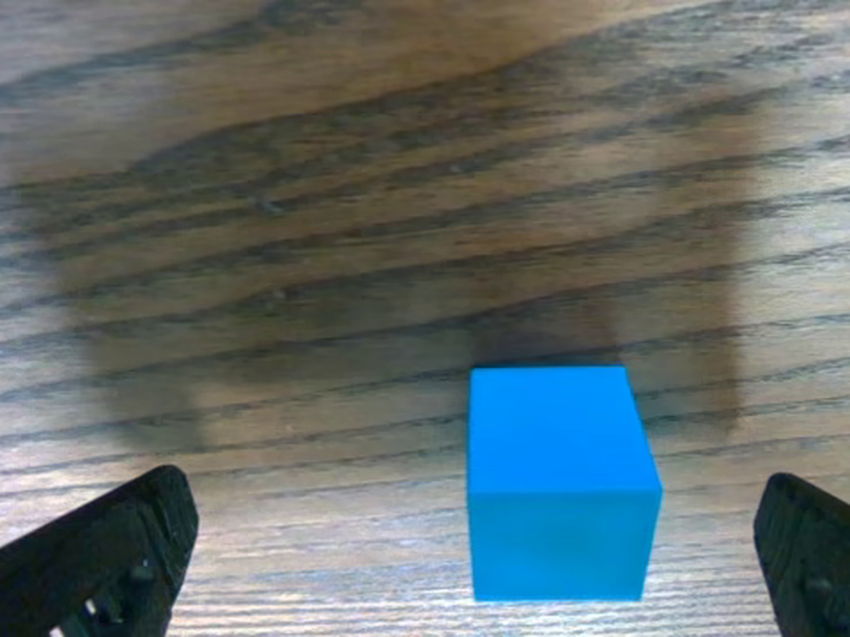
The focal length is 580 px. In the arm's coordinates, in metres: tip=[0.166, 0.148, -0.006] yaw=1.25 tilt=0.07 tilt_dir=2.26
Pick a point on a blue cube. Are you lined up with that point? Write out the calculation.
Blue cube: pixel (562, 478)
Where the gripper would land: (477, 496)
Offset right in the image ≈ 0.012 m
Offset up in the image ≈ 0.018 m
Image right, in the arm's axes = (cos(yaw), sin(yaw)) = (cos(1.25), sin(1.25)) = (0.315, 0.949)
Image up, in the arm's axes = (-sin(yaw), cos(yaw)) = (-0.949, 0.315)
Move = offset right × image right + offset up × image up = 0.012 × (0.315, 0.949) + 0.018 × (-0.949, 0.315) = (-0.013, 0.017) m
Goal = tip + move = (0.166, 0.148) + (-0.013, 0.017) = (0.153, 0.165) m
Distance to move = √((-0.013)² + 0.017²) = 0.021 m
Lined up (within 0.02 m)? 0.021 ≥ 0.02, so no
